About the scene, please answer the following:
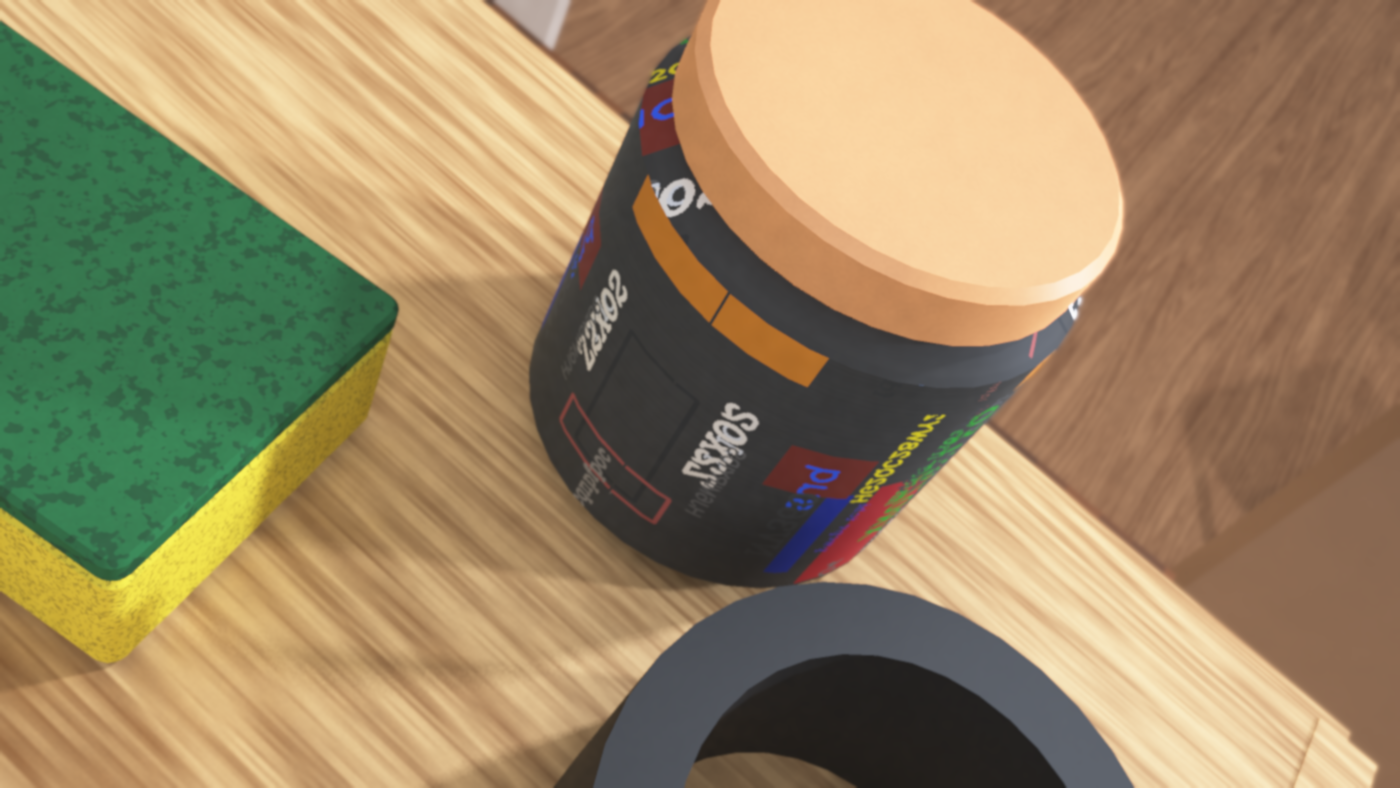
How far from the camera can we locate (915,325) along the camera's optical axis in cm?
20.7

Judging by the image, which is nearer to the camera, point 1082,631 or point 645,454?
point 645,454

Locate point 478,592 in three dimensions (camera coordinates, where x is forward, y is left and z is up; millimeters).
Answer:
(256, 43, -39)

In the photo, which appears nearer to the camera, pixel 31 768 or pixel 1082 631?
pixel 31 768

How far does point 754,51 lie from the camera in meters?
0.216

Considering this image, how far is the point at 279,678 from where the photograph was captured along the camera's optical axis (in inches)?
9.14

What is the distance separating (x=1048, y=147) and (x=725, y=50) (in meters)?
0.062

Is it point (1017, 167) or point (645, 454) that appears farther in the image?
point (645, 454)

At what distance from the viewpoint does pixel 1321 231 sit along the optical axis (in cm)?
296.3

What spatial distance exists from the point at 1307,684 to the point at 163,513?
1672 mm

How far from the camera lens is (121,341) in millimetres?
216

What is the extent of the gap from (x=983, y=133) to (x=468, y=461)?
0.123 meters

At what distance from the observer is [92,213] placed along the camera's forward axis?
0.228 metres

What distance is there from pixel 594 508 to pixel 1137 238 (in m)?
2.613

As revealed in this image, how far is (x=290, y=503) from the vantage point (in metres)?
0.252

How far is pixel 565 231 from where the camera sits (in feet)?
1.045

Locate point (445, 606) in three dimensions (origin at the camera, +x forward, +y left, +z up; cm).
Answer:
(25.1, 4.9, -4.1)

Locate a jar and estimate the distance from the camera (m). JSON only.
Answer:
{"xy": [816, 278], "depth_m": 0.205}
